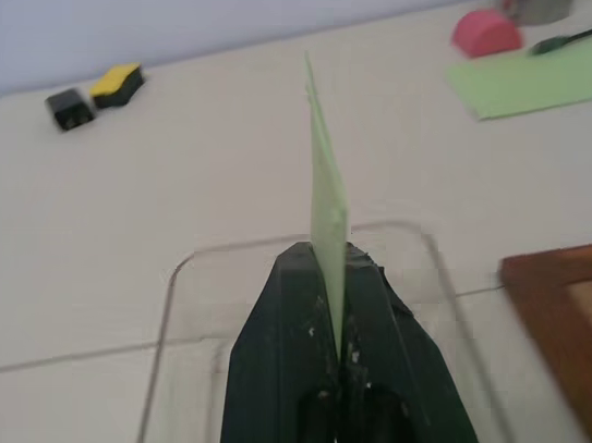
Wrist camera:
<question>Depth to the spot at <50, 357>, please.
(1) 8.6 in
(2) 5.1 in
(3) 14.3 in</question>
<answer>1</answer>
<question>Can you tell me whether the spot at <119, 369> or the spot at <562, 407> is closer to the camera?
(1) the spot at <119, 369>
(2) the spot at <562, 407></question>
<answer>2</answer>
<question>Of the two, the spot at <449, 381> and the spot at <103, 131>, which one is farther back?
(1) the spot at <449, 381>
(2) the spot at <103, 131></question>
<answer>2</answer>
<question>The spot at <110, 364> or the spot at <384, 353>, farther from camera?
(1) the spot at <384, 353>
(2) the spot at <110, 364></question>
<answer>2</answer>
